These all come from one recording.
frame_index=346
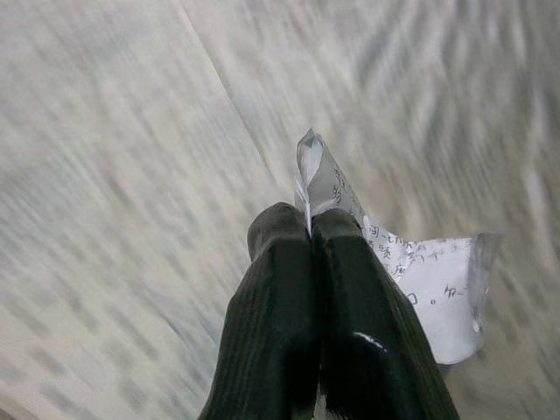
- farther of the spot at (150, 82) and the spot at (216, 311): The spot at (150, 82).
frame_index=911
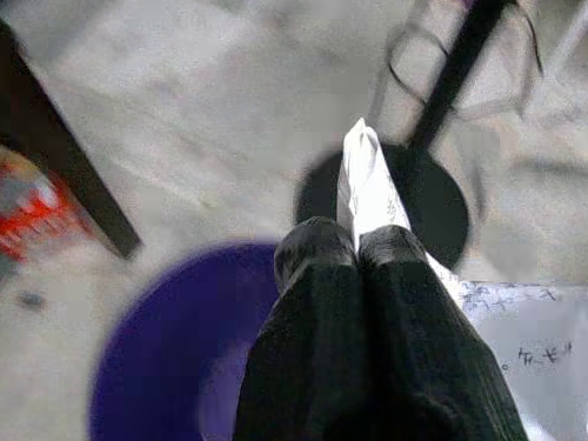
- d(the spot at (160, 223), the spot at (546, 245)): 63 cm.
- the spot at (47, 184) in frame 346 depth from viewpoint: 19 cm.
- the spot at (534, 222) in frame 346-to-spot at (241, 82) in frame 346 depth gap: 5 cm.
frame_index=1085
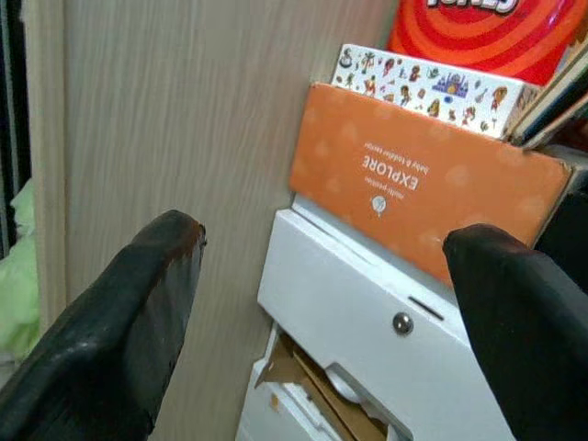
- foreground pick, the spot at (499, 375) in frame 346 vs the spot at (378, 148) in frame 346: The spot at (499, 375) in frame 346.
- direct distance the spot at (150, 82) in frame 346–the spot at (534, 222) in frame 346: 26 cm.
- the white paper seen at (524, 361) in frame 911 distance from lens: 10 cm.
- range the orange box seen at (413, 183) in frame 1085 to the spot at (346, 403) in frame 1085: 30 cm.
